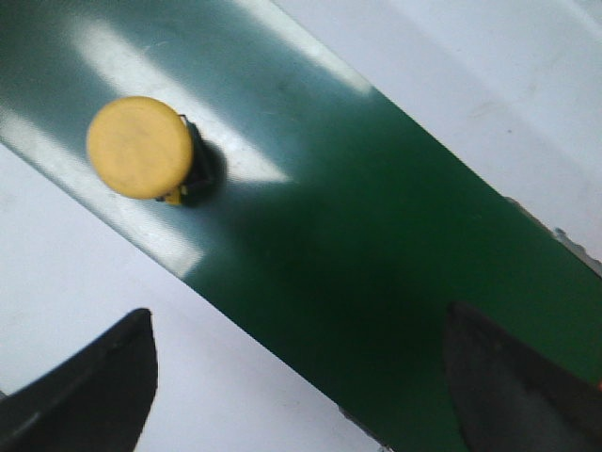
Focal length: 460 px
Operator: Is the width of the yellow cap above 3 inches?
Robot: nope
